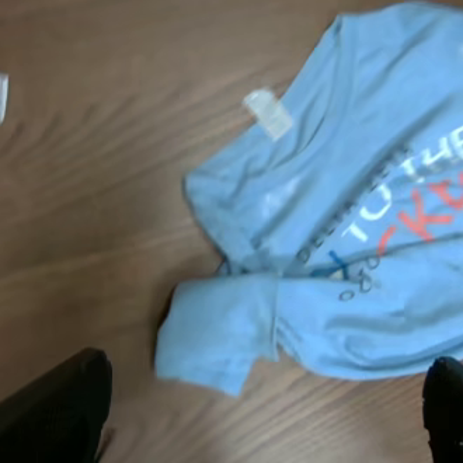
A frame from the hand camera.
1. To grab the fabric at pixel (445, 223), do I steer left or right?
right
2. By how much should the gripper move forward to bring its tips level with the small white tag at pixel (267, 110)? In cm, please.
35.3 centimeters
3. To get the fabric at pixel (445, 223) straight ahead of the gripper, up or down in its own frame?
down
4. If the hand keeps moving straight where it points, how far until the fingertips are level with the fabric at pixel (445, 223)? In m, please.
0.343 meters
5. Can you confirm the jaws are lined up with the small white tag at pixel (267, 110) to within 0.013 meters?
no
